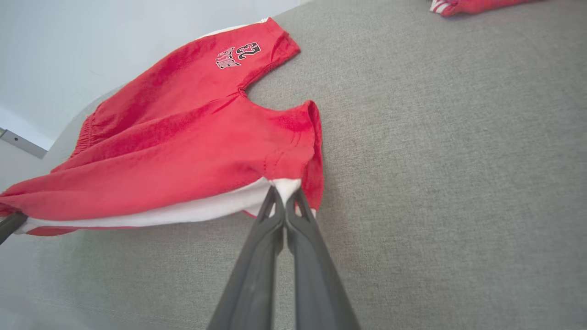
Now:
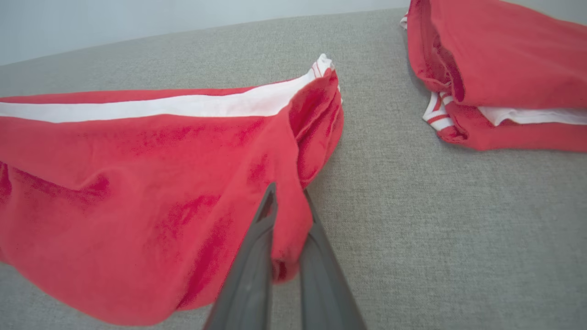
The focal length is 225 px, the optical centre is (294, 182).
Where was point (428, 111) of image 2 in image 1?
[432, 6]
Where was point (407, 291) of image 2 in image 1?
[435, 88]
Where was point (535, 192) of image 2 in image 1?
[516, 25]
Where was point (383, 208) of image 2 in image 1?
[411, 57]
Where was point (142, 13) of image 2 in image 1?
[204, 29]
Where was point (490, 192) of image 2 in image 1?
[483, 32]
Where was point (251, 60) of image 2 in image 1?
[300, 20]
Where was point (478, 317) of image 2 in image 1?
[486, 88]
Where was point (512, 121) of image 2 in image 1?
out of view
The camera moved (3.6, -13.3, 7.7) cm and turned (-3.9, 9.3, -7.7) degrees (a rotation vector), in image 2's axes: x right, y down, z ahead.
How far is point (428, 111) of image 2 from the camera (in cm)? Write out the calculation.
Same point in image 1: (432, 6)
Lens distortion: too large to triangulate
Estimated depth ≈ 16.2 cm
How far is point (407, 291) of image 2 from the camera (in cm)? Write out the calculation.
Same point in image 1: (435, 88)
Lens distortion: small
With the camera's turn undone = (435, 88) rotated by (3.9, -9.3, 7.7) degrees = (403, 95)
Shift in y = 95 - 291 = -196 px
Pixels from centre = 95 - 182 = -87 px
Depth = (focal length × move down - pixels from centre × move ahead) / shift = (225 × (-13.3) - (-87) × 7.7) / (-196) = (-2992.5 - (-669.9)) / (-196) = -2322.6 / (-196) = 11.8 cm
